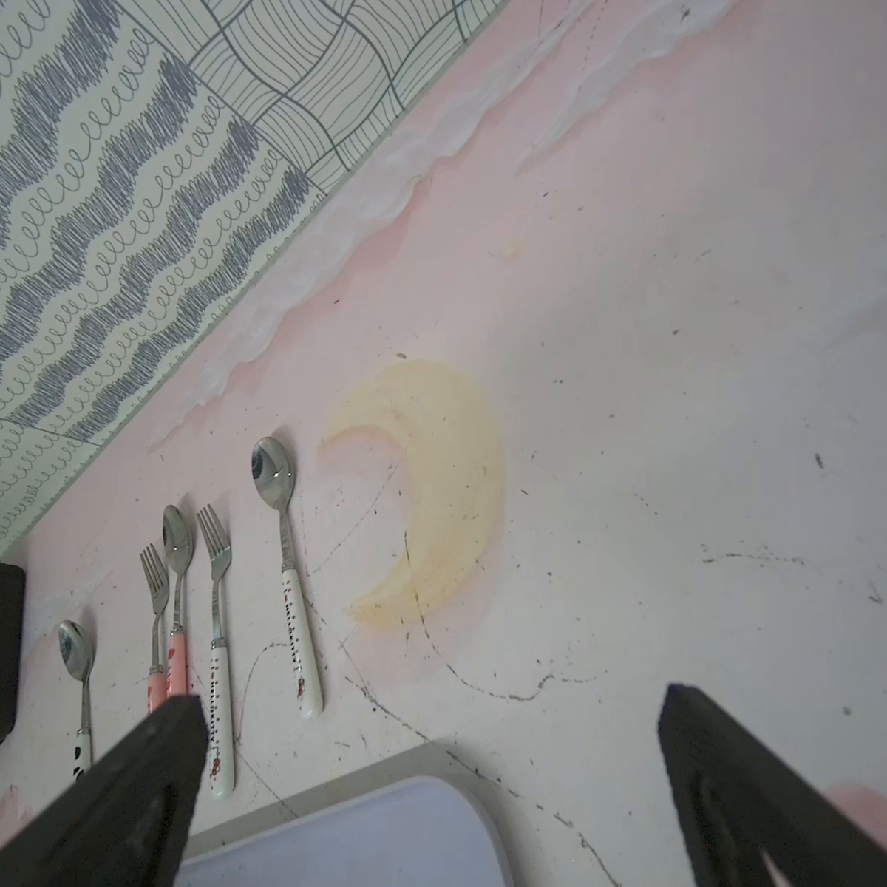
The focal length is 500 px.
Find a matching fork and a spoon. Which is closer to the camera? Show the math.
Matching fork: at (219, 543), depth ≈ 38.6 cm
Spoon: at (273, 472), depth ≈ 34.9 cm
Comparison: 34.9 < 38.6
Closer to the camera: spoon
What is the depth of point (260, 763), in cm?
29.9
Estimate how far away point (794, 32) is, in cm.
23.4
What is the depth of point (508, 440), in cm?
26.1
